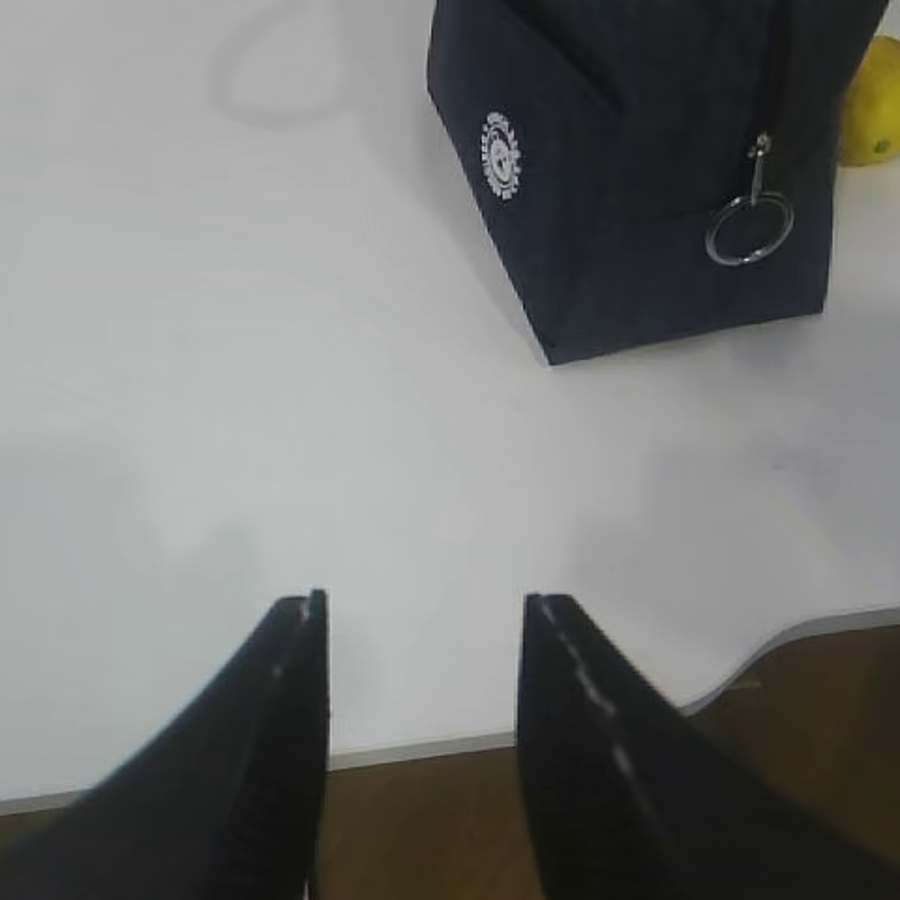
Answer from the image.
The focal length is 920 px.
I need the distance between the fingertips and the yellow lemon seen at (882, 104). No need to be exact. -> 0.39 meters
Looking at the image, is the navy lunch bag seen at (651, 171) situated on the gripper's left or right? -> right
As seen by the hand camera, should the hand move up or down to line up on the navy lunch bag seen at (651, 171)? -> up
